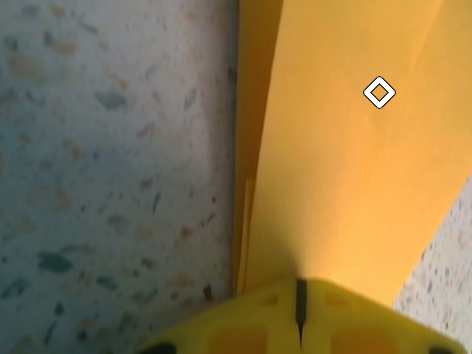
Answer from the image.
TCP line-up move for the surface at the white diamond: right 0.02 meters, up 0.04 meters
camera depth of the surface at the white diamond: 0.10 meters
